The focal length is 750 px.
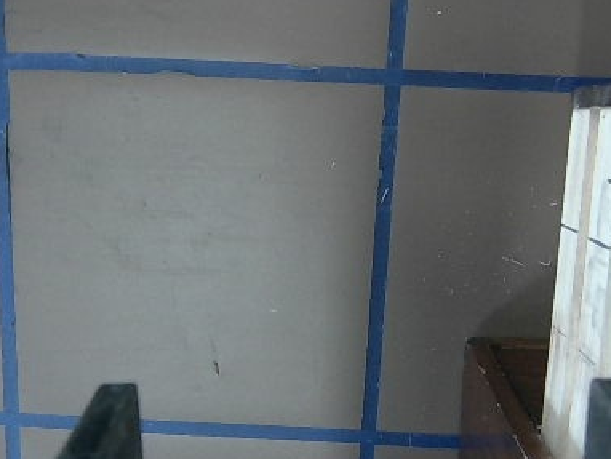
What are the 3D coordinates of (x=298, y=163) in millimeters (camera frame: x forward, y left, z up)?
(461, 4, 41)

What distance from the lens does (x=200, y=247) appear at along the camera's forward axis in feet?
1.56

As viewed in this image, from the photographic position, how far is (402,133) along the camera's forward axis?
455mm

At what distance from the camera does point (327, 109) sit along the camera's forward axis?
0.45 metres

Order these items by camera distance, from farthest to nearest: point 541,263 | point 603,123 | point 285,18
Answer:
1. point 541,263
2. point 285,18
3. point 603,123

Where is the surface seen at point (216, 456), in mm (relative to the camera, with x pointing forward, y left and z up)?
(507, 60, -152)

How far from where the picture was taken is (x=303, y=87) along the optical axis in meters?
0.45

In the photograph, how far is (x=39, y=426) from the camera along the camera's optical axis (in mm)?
505

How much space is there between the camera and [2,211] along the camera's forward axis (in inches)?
18.61

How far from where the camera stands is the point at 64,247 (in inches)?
18.77

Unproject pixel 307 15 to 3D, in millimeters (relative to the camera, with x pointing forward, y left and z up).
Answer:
(440, -1, 127)

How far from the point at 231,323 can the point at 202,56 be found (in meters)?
0.17

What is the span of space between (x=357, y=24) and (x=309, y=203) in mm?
112

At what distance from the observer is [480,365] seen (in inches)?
17.41

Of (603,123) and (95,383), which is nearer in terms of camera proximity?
(603,123)

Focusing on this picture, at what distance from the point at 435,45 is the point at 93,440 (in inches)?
14.52

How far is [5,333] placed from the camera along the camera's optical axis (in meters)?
0.49

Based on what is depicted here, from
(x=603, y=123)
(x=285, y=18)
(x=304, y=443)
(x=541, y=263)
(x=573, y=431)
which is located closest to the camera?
(x=603, y=123)

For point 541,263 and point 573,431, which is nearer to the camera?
point 573,431

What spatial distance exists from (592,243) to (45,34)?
1.085 ft

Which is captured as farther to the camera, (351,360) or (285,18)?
(351,360)

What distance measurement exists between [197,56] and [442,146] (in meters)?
0.16

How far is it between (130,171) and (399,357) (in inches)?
8.19
